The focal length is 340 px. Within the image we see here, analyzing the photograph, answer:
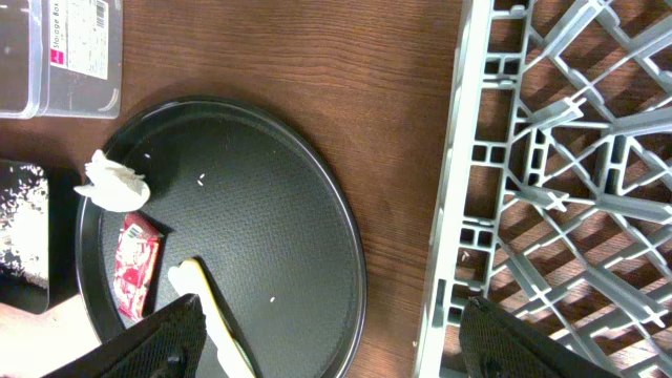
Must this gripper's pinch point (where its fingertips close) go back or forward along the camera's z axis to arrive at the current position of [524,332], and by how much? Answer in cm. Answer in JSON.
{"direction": "back", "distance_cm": 2.4}

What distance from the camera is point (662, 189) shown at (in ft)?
0.779

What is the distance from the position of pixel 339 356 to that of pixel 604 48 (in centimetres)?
33.6

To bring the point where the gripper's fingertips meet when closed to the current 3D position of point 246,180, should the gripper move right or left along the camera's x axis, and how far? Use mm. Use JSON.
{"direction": "left", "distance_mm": 90}

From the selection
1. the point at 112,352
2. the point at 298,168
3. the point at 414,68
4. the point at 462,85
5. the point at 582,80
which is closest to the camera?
the point at 112,352

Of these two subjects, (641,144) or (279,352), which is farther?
(279,352)

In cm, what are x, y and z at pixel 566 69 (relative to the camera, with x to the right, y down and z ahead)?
(17.0, -8.6, 24.5)

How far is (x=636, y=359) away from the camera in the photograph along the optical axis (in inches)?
10.07

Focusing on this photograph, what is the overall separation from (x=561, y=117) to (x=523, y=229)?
0.361 ft

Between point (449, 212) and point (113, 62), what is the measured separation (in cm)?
39.8

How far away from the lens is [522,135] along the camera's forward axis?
0.263 meters

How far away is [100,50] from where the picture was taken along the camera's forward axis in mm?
364

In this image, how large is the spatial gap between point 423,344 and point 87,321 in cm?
45.2

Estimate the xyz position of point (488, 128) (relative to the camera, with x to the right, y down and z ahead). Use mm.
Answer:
(126, -48, 275)

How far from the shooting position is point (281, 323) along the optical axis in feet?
1.153

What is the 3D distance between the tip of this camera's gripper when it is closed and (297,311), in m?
0.268

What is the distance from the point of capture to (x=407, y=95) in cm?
29.9

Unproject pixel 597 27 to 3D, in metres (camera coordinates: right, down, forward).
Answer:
(0.193, -0.117, 0.246)

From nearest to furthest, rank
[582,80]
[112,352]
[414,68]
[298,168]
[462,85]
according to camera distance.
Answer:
[112,352] → [462,85] → [582,80] → [414,68] → [298,168]

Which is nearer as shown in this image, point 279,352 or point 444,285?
point 444,285

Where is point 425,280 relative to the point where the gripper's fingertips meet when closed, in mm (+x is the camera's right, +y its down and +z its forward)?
(79, 44, 194)

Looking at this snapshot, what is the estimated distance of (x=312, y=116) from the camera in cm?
32.9

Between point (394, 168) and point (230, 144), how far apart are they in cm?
17.2

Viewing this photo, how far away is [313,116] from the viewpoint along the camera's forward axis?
32.9cm

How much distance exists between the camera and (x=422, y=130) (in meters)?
0.297

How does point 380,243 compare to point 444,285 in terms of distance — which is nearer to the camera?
point 444,285

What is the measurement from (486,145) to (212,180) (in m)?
0.270
